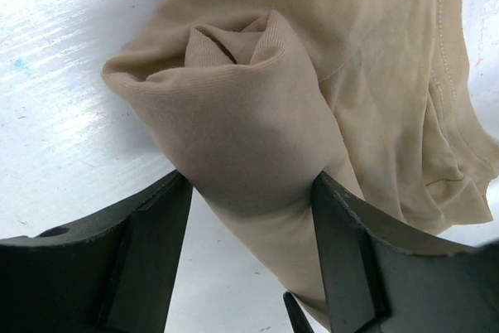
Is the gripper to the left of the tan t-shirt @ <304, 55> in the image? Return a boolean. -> true
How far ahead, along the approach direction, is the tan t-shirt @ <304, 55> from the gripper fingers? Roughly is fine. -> ~2 cm
